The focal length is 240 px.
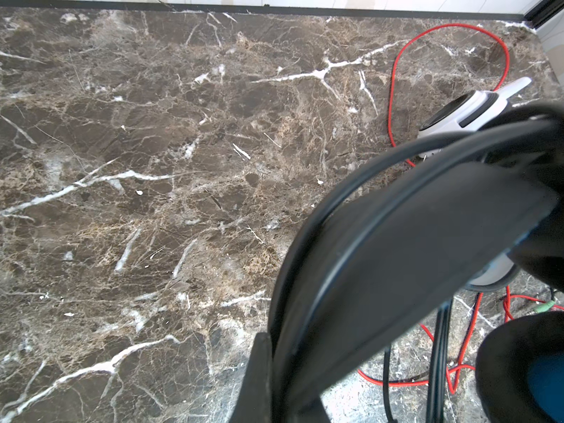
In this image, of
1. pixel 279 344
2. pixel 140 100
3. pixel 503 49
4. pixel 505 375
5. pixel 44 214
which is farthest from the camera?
pixel 503 49

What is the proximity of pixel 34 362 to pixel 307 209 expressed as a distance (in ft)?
0.949

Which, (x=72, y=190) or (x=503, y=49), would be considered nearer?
(x=72, y=190)

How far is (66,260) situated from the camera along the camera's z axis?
22.0 centimetres

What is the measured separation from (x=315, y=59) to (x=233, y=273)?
296 mm

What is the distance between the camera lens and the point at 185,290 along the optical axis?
0.239 meters

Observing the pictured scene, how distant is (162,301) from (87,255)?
8.3 cm

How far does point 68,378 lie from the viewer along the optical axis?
20.3cm

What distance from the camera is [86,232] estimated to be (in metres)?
0.228

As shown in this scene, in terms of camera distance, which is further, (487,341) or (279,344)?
(487,341)

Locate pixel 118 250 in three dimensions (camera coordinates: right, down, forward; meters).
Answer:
(-0.163, 0.037, 0.232)

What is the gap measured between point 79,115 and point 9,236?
128 mm

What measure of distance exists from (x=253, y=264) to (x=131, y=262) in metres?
0.122

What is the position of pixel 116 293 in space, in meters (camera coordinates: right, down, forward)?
(-0.160, 0.073, 0.224)

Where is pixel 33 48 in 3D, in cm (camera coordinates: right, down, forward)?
(-27.0, -16.5, 25.1)

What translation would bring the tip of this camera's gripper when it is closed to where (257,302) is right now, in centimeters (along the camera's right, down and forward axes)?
(-2.4, 4.1, 15.8)

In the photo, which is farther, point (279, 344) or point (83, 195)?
point (83, 195)

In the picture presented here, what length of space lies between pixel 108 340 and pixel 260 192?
0.199m

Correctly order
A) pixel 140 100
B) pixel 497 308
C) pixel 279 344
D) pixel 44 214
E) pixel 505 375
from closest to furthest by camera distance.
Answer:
pixel 279 344 < pixel 505 375 < pixel 44 214 < pixel 140 100 < pixel 497 308

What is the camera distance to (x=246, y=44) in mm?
315

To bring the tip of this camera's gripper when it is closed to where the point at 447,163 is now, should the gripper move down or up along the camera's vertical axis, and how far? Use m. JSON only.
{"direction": "up", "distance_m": 0.063}

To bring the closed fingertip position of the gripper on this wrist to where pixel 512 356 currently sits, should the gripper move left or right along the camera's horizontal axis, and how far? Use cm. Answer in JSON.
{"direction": "right", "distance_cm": 13.4}

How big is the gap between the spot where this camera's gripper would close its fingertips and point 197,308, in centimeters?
17.1

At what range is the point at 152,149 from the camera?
0.259 m

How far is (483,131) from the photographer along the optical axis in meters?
0.073

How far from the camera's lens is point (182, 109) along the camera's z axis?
0.906 feet

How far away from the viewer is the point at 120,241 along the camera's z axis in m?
0.234
